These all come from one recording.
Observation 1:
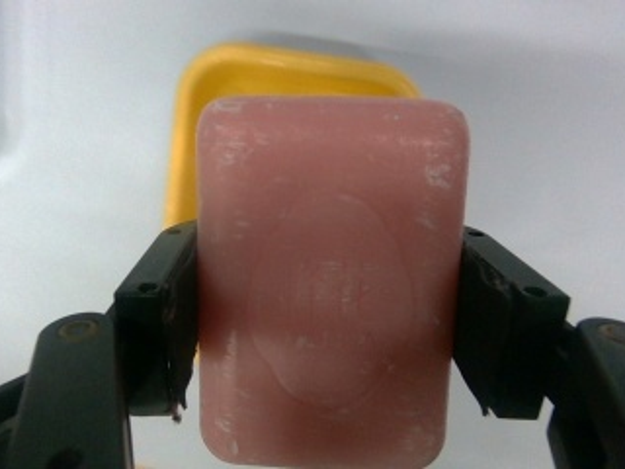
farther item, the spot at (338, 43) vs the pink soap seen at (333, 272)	spot at (338, 43)
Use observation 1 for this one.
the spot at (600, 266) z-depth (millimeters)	202
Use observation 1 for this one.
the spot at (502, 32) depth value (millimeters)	180
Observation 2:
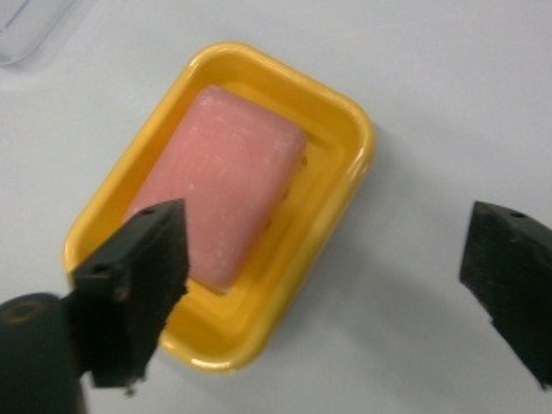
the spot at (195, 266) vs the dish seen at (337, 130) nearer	spot at (195, 266)
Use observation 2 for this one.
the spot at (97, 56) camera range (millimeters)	213
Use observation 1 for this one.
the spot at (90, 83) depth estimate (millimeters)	187
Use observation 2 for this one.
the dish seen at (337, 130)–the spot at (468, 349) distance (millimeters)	121
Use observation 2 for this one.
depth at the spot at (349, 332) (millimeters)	179
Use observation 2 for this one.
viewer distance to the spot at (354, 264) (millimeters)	185
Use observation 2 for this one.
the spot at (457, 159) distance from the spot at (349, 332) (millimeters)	105
